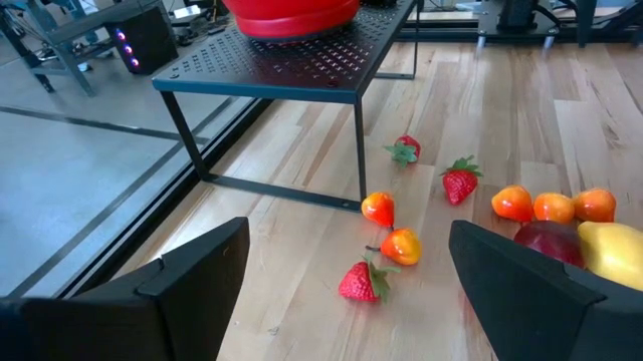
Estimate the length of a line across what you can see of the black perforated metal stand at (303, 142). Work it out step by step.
Physical size ≈ 17.3 cm
Opposite edges: (285, 44), (314, 203)
Size in pixels = √((314 − 285)² + (203 − 44)²) = 162 px
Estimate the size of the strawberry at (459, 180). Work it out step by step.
Physical size ≈ 4.1 cm
Opposite edges: (446, 192), (476, 166)
Size in pixels = √((476 − 446)² + (192 − 166)²) = 40 px
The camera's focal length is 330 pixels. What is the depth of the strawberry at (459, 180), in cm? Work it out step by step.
Distance = focal length × physical size ÷ size in pixels = 330 × 4.1 ÷ 40 = 33.8 cm
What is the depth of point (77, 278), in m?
0.304
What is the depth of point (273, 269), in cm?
30.2
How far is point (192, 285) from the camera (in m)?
0.069
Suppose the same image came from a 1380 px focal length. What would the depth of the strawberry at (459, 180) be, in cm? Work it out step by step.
Distance = focal length × physical size ÷ size in pixels = 1380 × 4.1 ÷ 40 = 141.4 cm
